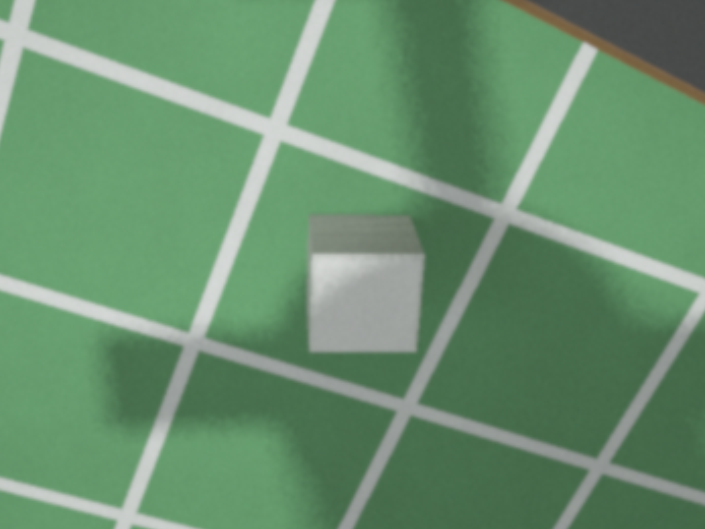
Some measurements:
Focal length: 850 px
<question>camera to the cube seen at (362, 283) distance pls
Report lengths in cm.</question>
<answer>Approximately 16.1 cm</answer>
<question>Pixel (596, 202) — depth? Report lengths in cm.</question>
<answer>Approximately 18.1 cm</answer>
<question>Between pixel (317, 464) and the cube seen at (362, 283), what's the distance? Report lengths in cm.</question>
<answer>Approximately 6.2 cm</answer>
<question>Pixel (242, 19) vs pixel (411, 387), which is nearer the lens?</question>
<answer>Pixel (242, 19)</answer>
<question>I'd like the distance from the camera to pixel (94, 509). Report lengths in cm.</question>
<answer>Approximately 20.5 cm</answer>
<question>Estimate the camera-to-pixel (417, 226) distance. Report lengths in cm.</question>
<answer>Approximately 18.0 cm</answer>
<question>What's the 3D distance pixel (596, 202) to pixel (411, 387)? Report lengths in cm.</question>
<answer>Approximately 5.8 cm</answer>
